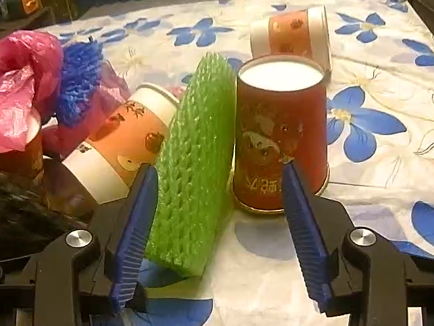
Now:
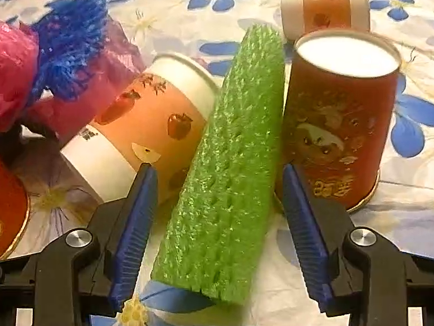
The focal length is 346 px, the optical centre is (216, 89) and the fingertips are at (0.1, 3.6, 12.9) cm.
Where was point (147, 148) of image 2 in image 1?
[129, 159]
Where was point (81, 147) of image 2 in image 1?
[78, 159]
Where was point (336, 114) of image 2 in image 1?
[269, 122]
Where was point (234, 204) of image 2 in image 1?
[183, 191]
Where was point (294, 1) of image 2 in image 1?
[261, 33]
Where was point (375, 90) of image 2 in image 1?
[306, 101]
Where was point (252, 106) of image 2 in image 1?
[199, 117]
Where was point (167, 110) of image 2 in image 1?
[145, 129]
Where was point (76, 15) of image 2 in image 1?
[76, 56]
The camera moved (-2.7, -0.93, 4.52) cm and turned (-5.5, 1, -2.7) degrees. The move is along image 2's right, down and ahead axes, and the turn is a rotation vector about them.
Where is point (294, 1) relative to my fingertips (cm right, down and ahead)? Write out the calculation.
Match in image 1: (261, 33)
Lens distortion: too large to triangulate
Estimated depth ≈ 29.9 cm
Right of the camera ≈ 7.0 cm
Down from the camera ≈ -7.9 cm
Offset = (right, down, depth) − fingertips = (7.0, -7.9, 29.9) − (0.1, 3.6, 12.9) = (6.9, -11.5, 17.0) cm
Between the fingers? no
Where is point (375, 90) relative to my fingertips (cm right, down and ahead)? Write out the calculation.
Match in image 1: (306, 101)
Lens distortion: too large to triangulate
Estimated depth ≈ 13.6 cm
Right of the camera ≈ 6.8 cm
Down from the camera ≈ 0.0 cm
Offset = (right, down, depth) − fingertips = (6.8, 0.0, 13.6) − (0.1, 3.6, 12.9) = (6.7, -3.6, 0.7) cm
Between the fingers? no
